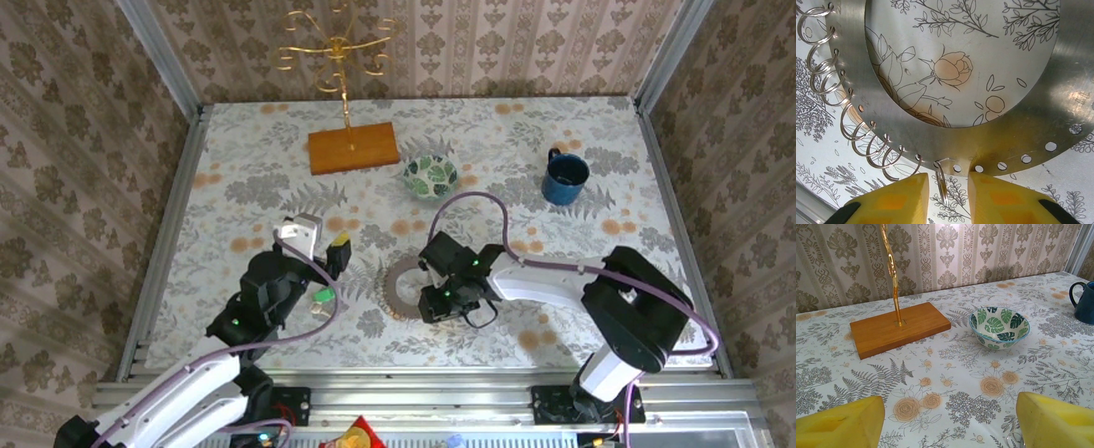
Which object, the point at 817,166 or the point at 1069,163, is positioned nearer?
the point at 1069,163

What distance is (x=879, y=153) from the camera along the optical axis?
12.0 centimetres

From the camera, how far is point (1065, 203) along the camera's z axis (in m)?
0.087

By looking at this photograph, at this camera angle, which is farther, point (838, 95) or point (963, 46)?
point (838, 95)

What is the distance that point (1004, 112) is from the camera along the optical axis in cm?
8.5

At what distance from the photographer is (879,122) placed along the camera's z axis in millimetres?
110

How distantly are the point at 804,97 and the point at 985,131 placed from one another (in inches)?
5.11

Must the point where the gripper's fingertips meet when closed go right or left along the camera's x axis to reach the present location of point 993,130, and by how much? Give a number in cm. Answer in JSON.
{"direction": "right", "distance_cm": 2.1}

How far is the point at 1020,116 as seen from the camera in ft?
0.259

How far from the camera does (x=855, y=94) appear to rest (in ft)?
0.365

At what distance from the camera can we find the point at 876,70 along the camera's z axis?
10.3 centimetres

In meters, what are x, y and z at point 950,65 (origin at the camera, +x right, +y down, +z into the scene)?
(0.002, -0.022, 0.088)

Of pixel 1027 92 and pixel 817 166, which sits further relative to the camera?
pixel 817 166

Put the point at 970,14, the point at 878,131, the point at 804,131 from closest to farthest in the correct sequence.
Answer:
1. the point at 970,14
2. the point at 878,131
3. the point at 804,131

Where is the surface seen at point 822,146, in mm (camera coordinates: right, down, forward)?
(-96, 27, 139)

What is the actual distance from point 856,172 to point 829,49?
0.086 m

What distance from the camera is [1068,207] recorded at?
0.285ft

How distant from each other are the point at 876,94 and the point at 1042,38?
0.088 metres

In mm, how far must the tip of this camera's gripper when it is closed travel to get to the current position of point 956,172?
9

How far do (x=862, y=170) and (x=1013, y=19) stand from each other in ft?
0.431

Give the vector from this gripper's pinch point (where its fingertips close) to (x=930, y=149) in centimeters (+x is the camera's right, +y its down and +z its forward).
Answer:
(-1.0, -1.4, 0.8)

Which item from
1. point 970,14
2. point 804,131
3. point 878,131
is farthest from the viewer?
point 804,131

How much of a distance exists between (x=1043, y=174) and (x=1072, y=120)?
0.031 m

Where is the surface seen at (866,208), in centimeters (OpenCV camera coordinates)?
(-2.7, 3.2, 6.0)

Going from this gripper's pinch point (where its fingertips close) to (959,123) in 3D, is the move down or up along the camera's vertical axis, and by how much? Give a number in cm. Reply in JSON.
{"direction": "up", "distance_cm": 2.9}

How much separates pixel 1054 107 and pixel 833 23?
124mm

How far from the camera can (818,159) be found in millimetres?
145
